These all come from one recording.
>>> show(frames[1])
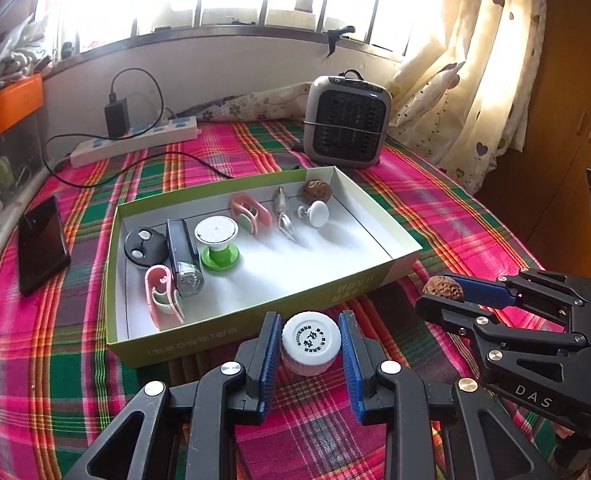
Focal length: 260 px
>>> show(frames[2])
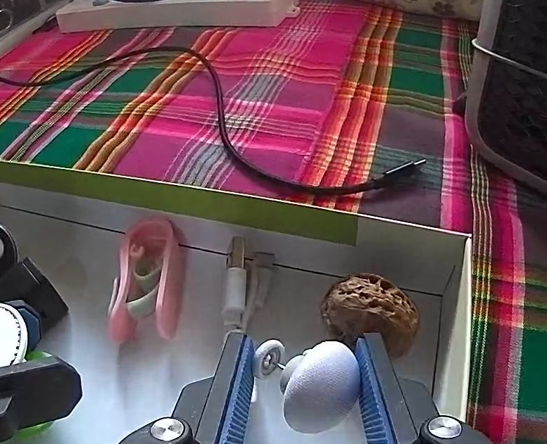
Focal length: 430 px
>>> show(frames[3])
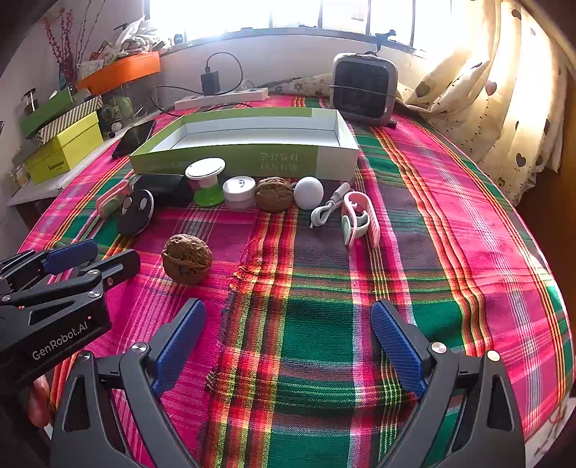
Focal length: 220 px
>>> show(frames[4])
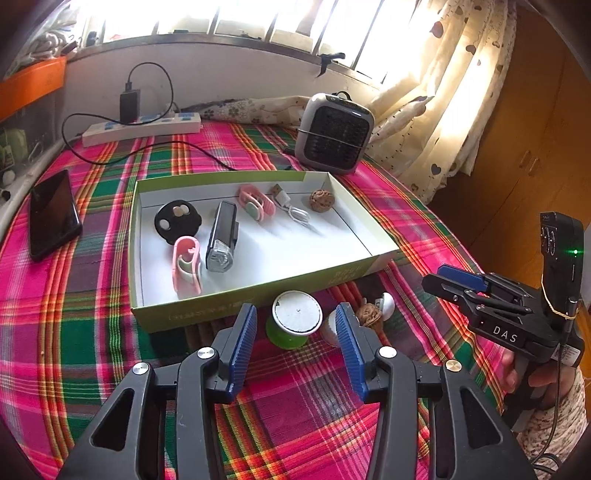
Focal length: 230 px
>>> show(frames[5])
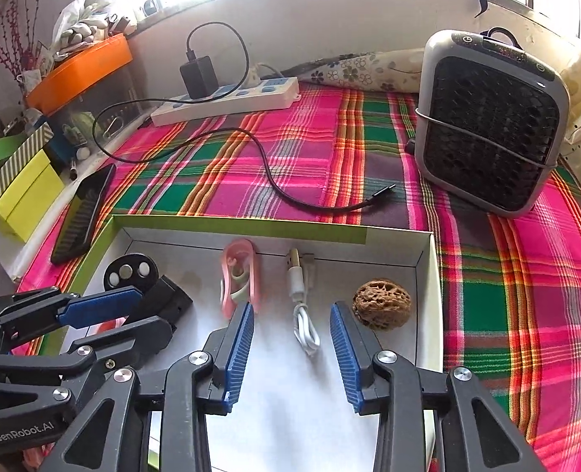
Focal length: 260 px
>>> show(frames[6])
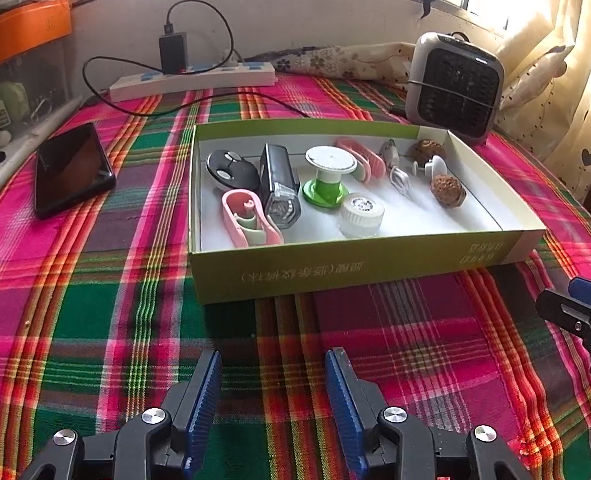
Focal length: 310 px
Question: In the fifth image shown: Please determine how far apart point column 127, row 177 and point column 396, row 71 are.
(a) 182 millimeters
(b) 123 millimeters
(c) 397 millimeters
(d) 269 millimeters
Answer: c

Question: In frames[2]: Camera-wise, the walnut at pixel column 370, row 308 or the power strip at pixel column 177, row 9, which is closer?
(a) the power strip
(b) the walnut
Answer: b

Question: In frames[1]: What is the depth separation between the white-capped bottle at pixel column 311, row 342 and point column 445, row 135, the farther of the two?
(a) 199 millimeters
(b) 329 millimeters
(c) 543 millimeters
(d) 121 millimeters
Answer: c

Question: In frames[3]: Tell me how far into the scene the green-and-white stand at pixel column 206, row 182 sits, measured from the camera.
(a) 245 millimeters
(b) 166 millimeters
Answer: b

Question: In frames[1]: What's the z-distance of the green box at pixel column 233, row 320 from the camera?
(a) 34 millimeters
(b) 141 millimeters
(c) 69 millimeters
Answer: b

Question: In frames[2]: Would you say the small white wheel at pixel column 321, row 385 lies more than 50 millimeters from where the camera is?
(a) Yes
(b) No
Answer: a

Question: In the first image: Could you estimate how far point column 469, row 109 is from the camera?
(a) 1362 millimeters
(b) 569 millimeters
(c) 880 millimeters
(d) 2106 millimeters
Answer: b

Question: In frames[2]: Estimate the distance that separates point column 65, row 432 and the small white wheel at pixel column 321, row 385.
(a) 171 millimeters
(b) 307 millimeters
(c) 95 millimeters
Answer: c

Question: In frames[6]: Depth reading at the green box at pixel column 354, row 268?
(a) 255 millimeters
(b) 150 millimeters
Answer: b

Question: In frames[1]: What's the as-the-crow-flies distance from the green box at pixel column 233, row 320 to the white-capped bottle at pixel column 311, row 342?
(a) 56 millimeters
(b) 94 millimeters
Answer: a

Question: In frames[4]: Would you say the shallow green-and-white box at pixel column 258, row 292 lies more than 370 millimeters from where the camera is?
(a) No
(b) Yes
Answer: a

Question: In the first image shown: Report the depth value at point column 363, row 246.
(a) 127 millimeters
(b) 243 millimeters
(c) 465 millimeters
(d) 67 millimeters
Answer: b

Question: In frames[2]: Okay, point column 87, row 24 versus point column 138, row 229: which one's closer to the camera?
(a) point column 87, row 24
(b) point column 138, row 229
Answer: b

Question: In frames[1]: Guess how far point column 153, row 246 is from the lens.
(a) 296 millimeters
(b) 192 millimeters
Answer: b

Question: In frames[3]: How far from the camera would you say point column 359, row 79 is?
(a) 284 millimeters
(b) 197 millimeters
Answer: a

